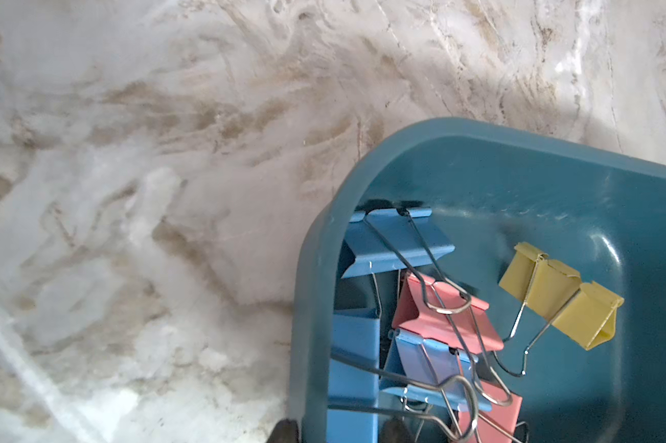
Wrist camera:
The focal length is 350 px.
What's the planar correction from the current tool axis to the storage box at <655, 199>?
right: 15.6 cm and up: 2.7 cm
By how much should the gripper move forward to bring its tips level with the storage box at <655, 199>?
10.0 cm
